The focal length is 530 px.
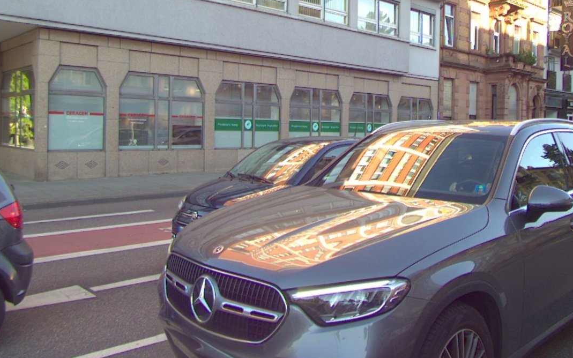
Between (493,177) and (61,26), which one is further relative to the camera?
(61,26)

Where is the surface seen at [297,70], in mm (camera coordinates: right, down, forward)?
(405, -3996, 20144)

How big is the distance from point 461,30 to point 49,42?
2140 centimetres

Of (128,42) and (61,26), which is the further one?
(128,42)

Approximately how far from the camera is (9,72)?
1691cm

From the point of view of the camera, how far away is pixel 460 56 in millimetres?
27907

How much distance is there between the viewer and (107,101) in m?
15.2

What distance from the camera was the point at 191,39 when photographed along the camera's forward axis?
54.1 ft

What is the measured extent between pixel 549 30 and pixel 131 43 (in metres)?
30.3

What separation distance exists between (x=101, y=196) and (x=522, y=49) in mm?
25877

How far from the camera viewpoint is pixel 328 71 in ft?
69.9

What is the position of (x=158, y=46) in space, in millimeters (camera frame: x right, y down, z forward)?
(-3938, -3918, 16053)

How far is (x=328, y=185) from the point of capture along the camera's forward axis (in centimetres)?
393

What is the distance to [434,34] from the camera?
26197 mm

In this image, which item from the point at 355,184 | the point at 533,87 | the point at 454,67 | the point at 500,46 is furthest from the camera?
the point at 533,87

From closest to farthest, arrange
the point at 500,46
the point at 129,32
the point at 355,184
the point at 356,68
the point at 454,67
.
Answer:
the point at 355,184 → the point at 129,32 → the point at 356,68 → the point at 454,67 → the point at 500,46

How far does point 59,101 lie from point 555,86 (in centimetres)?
3293

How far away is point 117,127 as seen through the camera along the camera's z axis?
50.7 ft

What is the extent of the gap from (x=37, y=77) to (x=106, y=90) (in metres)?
1.93

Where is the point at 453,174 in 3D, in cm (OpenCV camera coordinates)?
(146, -4, 471)

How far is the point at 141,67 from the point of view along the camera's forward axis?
15820mm

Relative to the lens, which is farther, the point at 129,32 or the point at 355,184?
the point at 129,32

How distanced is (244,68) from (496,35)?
20004 millimetres
